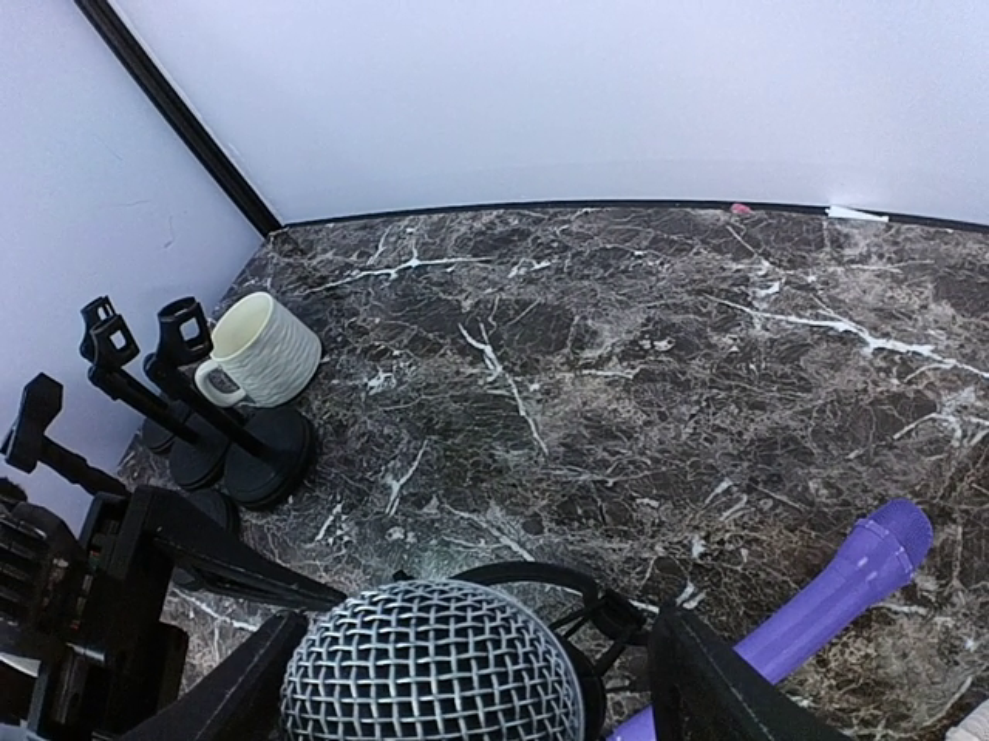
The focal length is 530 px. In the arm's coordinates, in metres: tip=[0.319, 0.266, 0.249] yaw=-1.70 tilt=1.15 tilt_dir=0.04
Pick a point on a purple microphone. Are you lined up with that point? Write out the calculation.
Purple microphone: at (876, 562)
Going straight down, the gripper lands at: (482, 639)
Gap right in the picture ≈ 0.152 m
Gap up in the picture ≈ 0.036 m
Picture right, in the arm's axes = (cos(yaw), sin(yaw)) = (cos(-1.70), sin(-1.70)) = (-0.129, -0.992)
Picture up, in the arm's axes = (-sin(yaw), cos(yaw)) = (0.992, -0.129)
Move = gap right × picture right + gap up × picture up = 0.152 × (-0.129, -0.992) + 0.036 × (0.992, -0.129) = (0.016, -0.155) m
New position = tip + move = (0.319, 0.266) + (0.016, -0.155) = (0.335, 0.111) m
Length of the move = √(0.016² + (-0.155)²) = 0.156 m
Lined up (within 0.02 m)? 0.156 ≥ 0.02, so no
